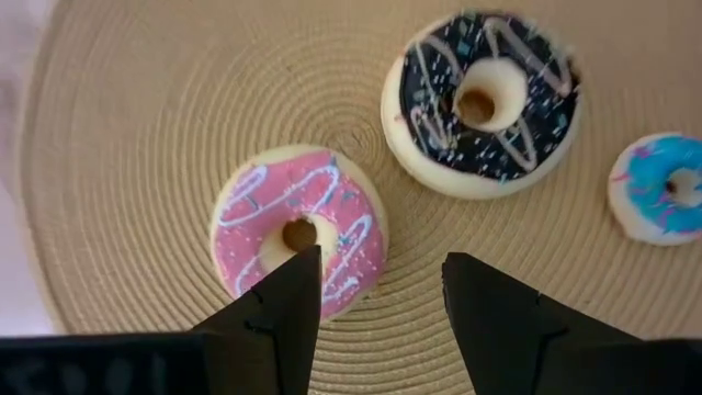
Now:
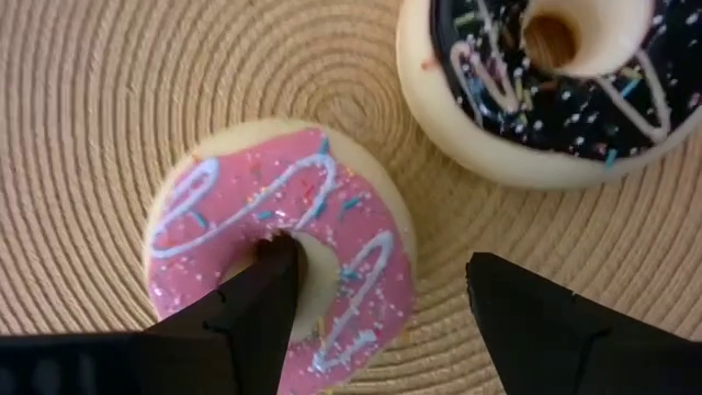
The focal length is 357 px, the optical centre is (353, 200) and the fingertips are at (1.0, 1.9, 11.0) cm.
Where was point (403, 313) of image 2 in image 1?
[376, 268]
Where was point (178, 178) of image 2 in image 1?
[241, 176]
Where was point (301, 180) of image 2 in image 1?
[317, 181]
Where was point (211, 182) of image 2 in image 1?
[261, 180]
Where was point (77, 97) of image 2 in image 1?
[165, 123]
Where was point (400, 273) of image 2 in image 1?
[375, 242]
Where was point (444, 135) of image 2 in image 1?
[406, 160]
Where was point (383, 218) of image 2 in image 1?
[366, 207]
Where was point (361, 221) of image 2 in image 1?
[353, 207]
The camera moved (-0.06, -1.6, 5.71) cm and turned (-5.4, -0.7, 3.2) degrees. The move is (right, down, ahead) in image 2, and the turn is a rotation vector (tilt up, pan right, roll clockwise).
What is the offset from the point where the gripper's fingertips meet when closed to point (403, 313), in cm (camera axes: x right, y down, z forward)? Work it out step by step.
Same point in image 1: (376, 268)
Lens distortion: small
With the camera's turn undone = (376, 268) rotated by (5.4, 0.7, -3.2) degrees = (383, 232)
Disparity in y = 232 - 313 = -81 px
Pixels from centre = 232 - 200 = 32 px
Depth = (focal length · move down - pixels from centre · move ahead) / disparity = (357 · (-1.6) - 32 · 5.71) / (-81) = (-571.2 - 182.72) / (-81) = -753.92 / (-81) = 9.3 cm
Right of the camera = (x - centre x) · depth / focal length = (403 - 353) · 9.3 / 357 = 1.3 cm
Down from the camera = (y - centre y) · depth / focal length = (313 - 200) · 9.3 / 357 = 2.9 cm
From the fingertips = (right, down, depth) - fingertips = (1.3, 2.9, 9.3) - (1.0, 1.9, 11.0) = (0.3, 1.0, -1.7) cm
Would the fingertips close on that exact spot? yes
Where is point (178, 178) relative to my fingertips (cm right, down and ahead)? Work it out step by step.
Same point in image 1: (241, 176)
Lens distortion: small
With the camera's turn undone = (241, 176) rotated by (5.4, 0.7, -3.2) degrees = (243, 148)
Disparity in x = 243 - 178 = 65 px
Pixels from centre = 243 - 353 = -110 px
Depth = (focal length · move right - pixels from centre · move ahead) / disparity = (357 · (-0.06) - (-110) · 5.71) / 65 = (-21.42 - (-628.1)) / 65 = 606.68 / 65 = 9.3 cm
Right of the camera = (x - centre x) · depth / focal length = (178 - 353) · 9.3 / 357 = -4.6 cm
Down from the camera = (y - centre y) · depth / focal length = (178 - 200) · 9.3 / 357 = -0.6 cm
From the fingertips = (right, down, depth) - fingertips = (-4.6, -0.6, 9.3) - (1.0, 1.9, 11.0) = (-5.6, -2.5, -1.7) cm
Would the fingertips close on that exact spot? no
